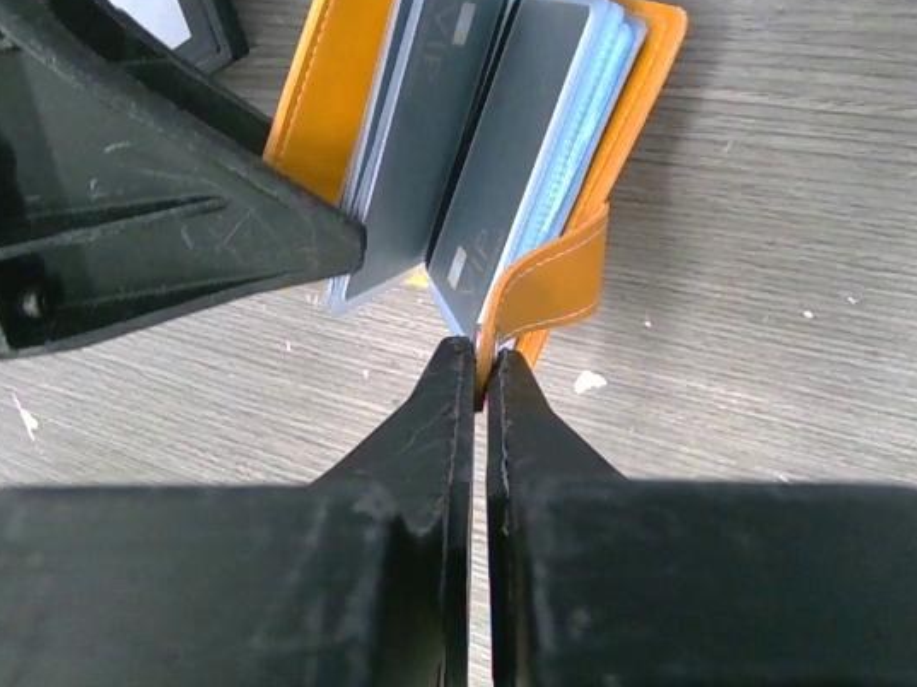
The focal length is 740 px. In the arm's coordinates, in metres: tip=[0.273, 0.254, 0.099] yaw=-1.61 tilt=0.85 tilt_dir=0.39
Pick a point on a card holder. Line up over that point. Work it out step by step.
Card holder: at (547, 286)
Spot straight below the gripper: (607, 301)
Error right in the image ≈ 0.010 m (measured parallel to the ground, though from here the point appears left of the landing spot)
Error up in the image ≈ 0.015 m
Image right, in the arm's axes = (cos(yaw), sin(yaw)) = (cos(-1.61), sin(-1.61)) = (-0.039, -0.999)
Image up, in the arm's axes = (-sin(yaw), cos(yaw)) = (0.999, -0.039)
Move = error right × image right + error up × image up = 0.010 × (-0.039, -0.999) + 0.015 × (0.999, -0.039) = (0.015, -0.011) m
Goal = tip + move = (0.273, 0.254) + (0.015, -0.011) = (0.288, 0.243) m
Distance to move = √(0.015² + (-0.011)²) = 0.019 m
Already lined up (within 0.02 m)? 0.019 < 0.02, so yes
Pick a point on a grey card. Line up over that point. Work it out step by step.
Grey card: at (456, 11)
Spot straight below the gripper: (607, 301)
Error right in the image ≈ -0.021 m
Error up in the image ≈ 0.075 m
Image right, in the arm's axes = (cos(yaw), sin(yaw)) = (cos(-1.61), sin(-1.61)) = (-0.039, -0.999)
Image up, in the arm's axes = (-sin(yaw), cos(yaw)) = (0.999, -0.039)
Move = error right × image right + error up × image up = -0.021 × (-0.039, -0.999) + 0.075 × (0.999, -0.039) = (0.076, 0.018) m
Goal = tip + move = (0.273, 0.254) + (0.076, 0.018) = (0.349, 0.272) m
Distance to move = √(0.076² + 0.018²) = 0.078 m
Already lined up (within 0.02 m)? 0.078 ≥ 0.02, so no
